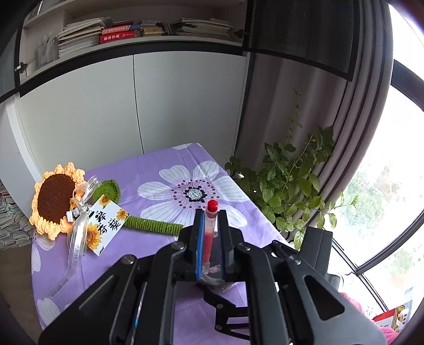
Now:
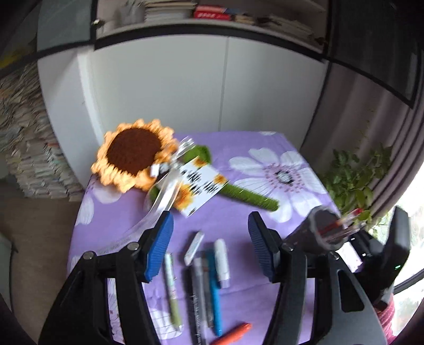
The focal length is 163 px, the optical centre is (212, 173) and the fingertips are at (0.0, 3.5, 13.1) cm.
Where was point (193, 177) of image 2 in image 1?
[100, 217]
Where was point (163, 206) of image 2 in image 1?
[76, 251]
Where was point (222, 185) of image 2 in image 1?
[124, 220]
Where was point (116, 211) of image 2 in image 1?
[53, 258]
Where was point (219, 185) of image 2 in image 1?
[121, 220]
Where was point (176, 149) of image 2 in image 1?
[84, 191]
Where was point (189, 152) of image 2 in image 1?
[97, 190]
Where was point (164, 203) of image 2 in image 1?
[77, 248]
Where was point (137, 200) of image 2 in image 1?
[65, 245]
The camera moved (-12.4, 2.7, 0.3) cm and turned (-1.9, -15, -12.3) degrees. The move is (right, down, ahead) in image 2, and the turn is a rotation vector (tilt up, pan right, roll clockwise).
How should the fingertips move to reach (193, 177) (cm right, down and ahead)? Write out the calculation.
Same point in image 1: (100, 217)
Lens distortion: too large to triangulate
Estimated depth ≈ 30.6 cm
Right of the camera = (x − centre x) × depth ÷ focal length = (193 − 212) × 30.6 ÷ 163 = -3.6 cm
Down from the camera = (y − centre y) × depth ÷ focal length = (177 − 173) × 30.6 ÷ 163 = 0.8 cm
From the fingertips = (right, down, depth) − fingertips = (-3.6, 0.8, 30.6) − (0.0, 3.5, 13.1) = (-3.6, -2.7, 17.5) cm
Would closing now pinch that exact spot? no
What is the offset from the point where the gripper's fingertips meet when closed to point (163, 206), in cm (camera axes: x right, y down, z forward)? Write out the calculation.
Same point in image 1: (76, 251)
Lens distortion: too large to triangulate
Estimated depth ≈ 24.1 cm
Right of the camera ≈ -7.7 cm
Down from the camera ≈ 5.1 cm
From the fingertips = (right, down, depth) − fingertips = (-7.7, 5.1, 24.1) − (0.0, 3.5, 13.1) = (-7.7, 1.6, 11.0) cm
Would closing now pinch that exact spot? no
